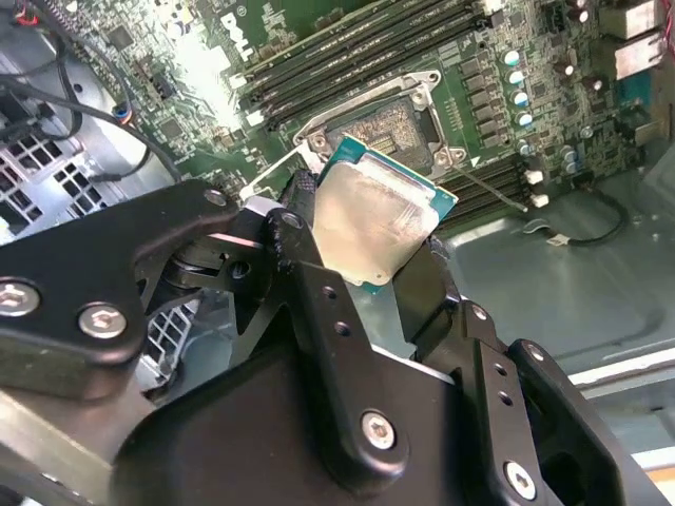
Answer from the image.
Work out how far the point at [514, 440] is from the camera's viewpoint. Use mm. 75 millimeters
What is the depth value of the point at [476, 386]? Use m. 0.086 meters
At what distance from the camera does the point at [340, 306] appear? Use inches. 3.3 inches
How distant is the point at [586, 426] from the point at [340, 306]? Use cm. 6.0 centimeters
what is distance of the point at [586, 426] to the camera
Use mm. 89 millimeters
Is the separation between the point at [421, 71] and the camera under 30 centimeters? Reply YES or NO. YES
